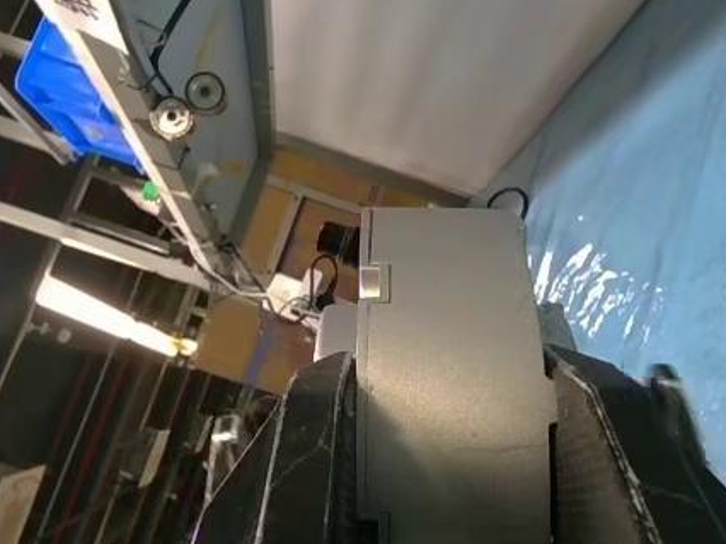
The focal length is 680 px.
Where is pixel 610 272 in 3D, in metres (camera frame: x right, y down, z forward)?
(0.198, 0.000, 0.532)

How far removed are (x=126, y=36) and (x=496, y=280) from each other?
381 mm

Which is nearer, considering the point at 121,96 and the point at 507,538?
the point at 507,538

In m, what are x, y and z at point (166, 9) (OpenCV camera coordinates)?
(-0.143, -0.191, 0.496)

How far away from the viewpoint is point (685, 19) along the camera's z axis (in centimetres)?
58.7

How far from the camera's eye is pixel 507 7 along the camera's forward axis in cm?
81.7

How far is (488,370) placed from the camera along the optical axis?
0.299ft

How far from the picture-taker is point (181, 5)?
501 mm

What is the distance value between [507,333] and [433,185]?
1236mm

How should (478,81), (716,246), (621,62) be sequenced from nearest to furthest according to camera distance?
1. (716,246)
2. (621,62)
3. (478,81)

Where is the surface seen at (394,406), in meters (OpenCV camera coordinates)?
(0.004, 0.018, 0.089)

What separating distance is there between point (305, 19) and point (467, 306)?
894mm

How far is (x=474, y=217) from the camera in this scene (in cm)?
11.3

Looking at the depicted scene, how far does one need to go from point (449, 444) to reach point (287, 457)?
0.025 meters

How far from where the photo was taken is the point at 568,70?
2.928 feet

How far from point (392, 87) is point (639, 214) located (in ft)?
1.912

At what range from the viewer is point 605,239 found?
573 millimetres

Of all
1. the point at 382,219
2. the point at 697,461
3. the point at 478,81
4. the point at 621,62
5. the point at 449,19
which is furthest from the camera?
the point at 478,81

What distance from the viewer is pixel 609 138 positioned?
66.9 cm

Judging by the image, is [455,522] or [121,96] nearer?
[455,522]

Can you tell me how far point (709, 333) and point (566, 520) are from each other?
325 mm

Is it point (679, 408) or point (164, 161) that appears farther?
point (164, 161)

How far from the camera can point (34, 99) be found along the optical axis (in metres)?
0.559
